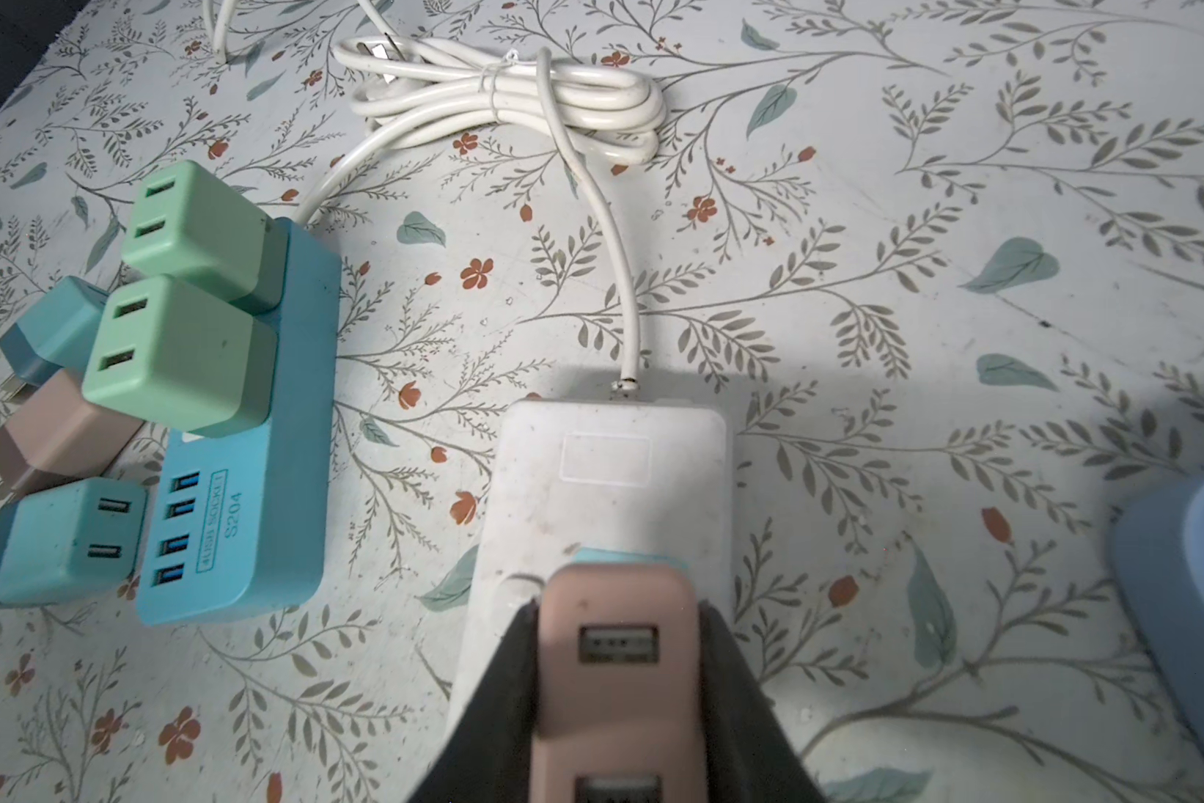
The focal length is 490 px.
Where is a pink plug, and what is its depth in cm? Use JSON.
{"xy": [618, 684], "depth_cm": 7.6}
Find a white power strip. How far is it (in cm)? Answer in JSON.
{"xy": [605, 457], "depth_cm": 15.6}
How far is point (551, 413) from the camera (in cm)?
16.5
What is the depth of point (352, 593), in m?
0.190
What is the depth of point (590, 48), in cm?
27.5
